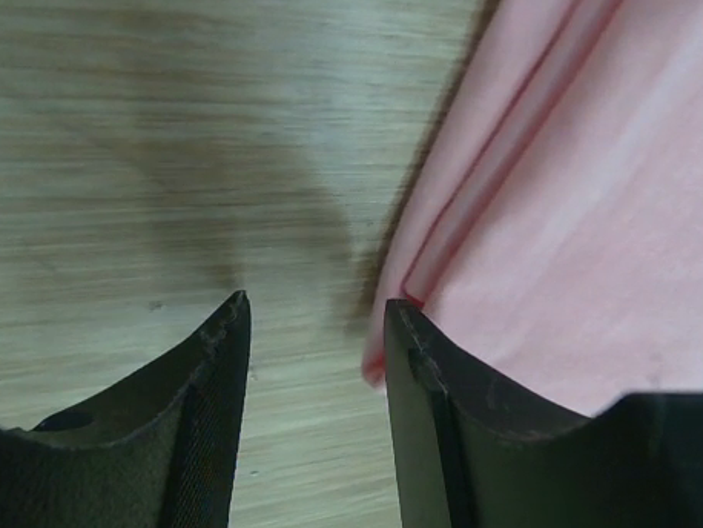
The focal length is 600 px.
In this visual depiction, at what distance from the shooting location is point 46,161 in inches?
4.70

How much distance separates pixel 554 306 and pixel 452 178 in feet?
0.199

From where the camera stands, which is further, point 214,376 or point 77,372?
point 77,372

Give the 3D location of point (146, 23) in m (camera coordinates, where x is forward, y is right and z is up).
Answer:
(0.112, -0.039, 0.046)

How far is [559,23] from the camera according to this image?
13.8 cm

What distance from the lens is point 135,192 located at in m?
0.130

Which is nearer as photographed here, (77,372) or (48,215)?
(48,215)

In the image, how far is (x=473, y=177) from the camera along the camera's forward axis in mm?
151

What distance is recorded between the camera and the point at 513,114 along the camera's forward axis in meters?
0.145

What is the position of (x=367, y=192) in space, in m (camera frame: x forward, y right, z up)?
(0.152, 0.004, 0.018)

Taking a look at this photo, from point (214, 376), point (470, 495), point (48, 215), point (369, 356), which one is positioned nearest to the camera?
point (470, 495)

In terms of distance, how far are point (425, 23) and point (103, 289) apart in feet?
0.315

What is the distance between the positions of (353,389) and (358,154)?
80 mm

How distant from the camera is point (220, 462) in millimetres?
103

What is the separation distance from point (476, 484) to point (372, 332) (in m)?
0.110

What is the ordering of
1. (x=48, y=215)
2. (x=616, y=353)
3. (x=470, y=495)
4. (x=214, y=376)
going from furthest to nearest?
1. (x=616, y=353)
2. (x=48, y=215)
3. (x=214, y=376)
4. (x=470, y=495)

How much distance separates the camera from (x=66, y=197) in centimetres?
12.5

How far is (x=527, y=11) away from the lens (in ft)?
0.438

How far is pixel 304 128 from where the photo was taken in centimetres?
13.6

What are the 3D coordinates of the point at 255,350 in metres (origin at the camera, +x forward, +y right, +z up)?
(0.168, -0.027, -0.024)

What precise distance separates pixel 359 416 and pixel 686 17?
0.472 ft

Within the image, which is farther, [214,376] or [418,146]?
[418,146]

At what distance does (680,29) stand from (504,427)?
0.364ft
